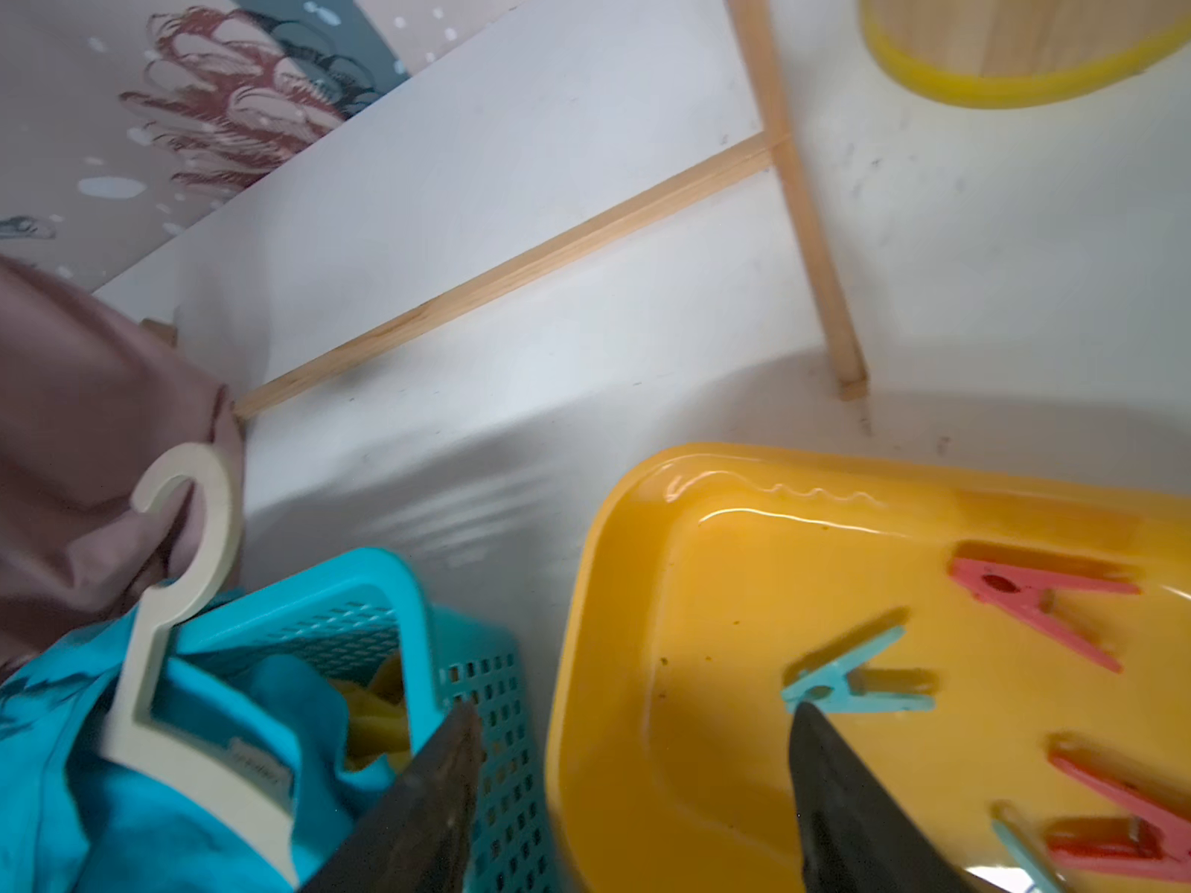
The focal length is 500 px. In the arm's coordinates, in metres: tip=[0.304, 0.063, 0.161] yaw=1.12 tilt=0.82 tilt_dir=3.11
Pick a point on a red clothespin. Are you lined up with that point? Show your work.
Red clothespin: at (1011, 587)
Where the gripper would land if it went straight down: (761, 648)
Gap right in the picture ≈ 0.095 m
Gap up in the picture ≈ 0.026 m
Picture right, in the arm's axes = (cos(yaw), sin(yaw)) = (cos(1.12), sin(1.12)) = (0.436, 0.900)
Picture up, in the arm's axes = (-sin(yaw), cos(yaw)) = (-0.900, 0.436)
Move = gap right * picture right + gap up * picture up = 0.095 * (0.436, 0.900) + 0.026 * (-0.900, 0.436) = (0.018, 0.097) m
Target = tip + move = (0.304, 0.063) + (0.018, 0.097) = (0.322, 0.160) m
Length of the move = sqrt(0.018^2 + 0.097^2) = 0.099 m
Lined up (within 0.02 m)? 0.099 >= 0.02, so no
